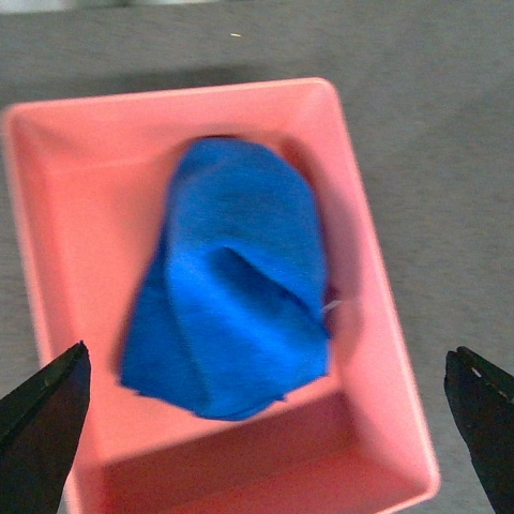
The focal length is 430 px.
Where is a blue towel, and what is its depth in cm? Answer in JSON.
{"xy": [231, 283], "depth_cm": 28.8}
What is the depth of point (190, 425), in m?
0.36
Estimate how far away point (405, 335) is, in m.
0.40
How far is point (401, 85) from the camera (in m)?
0.45
